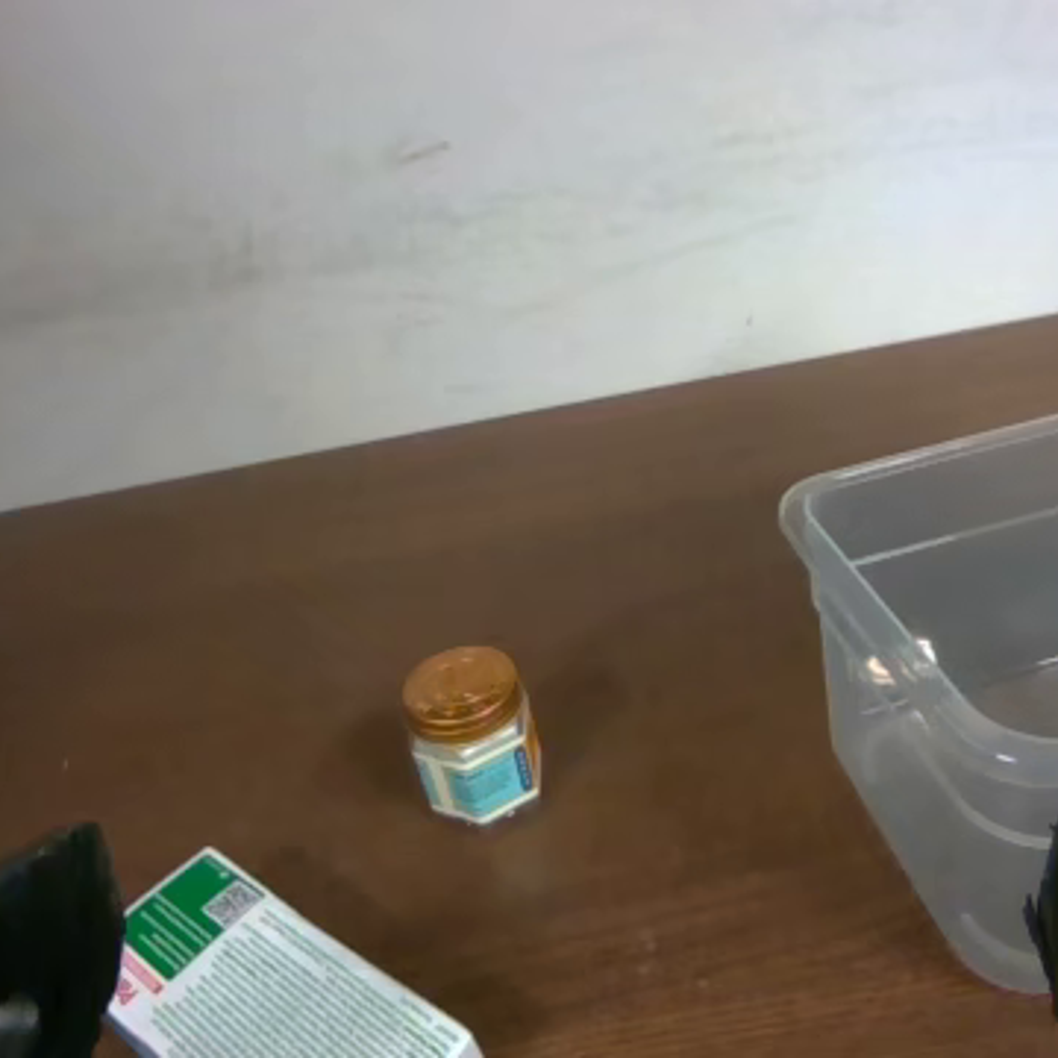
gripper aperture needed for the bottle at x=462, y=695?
1.6 inches
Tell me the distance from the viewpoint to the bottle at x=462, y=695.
12.3 inches
